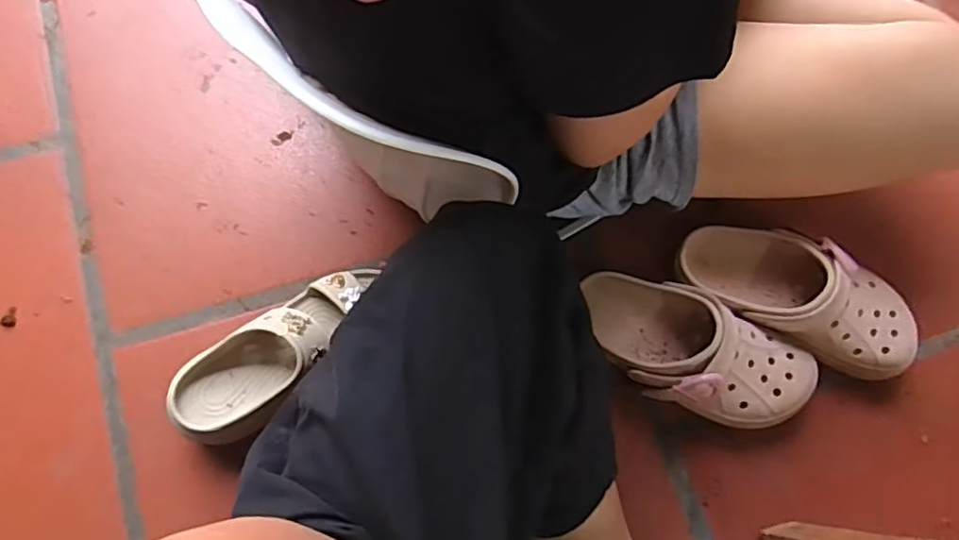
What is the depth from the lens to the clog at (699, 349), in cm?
62.6
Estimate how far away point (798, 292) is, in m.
0.598
